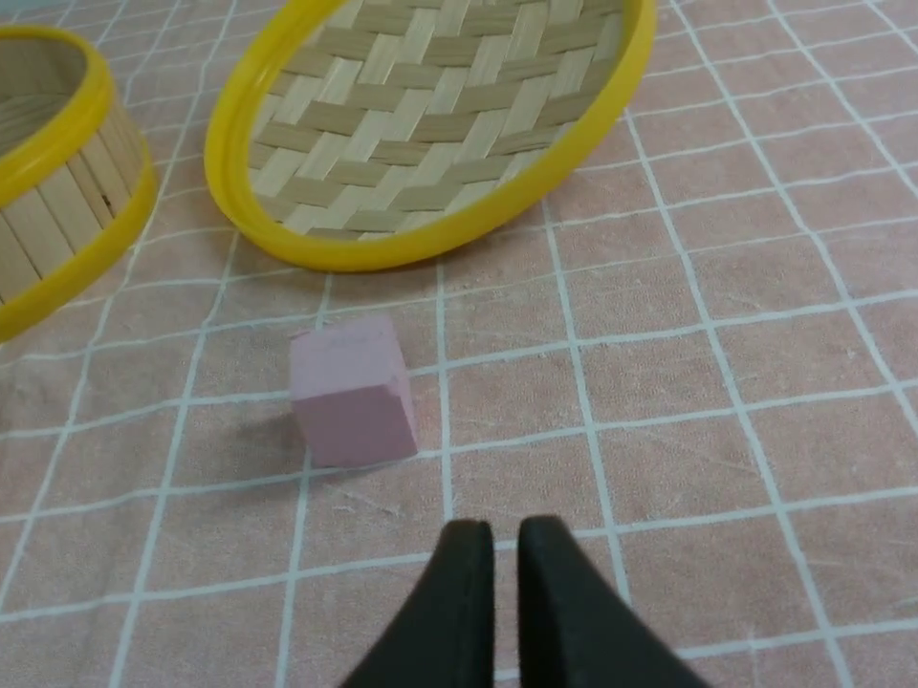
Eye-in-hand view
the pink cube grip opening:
0.037 metres
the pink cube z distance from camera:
0.267 metres
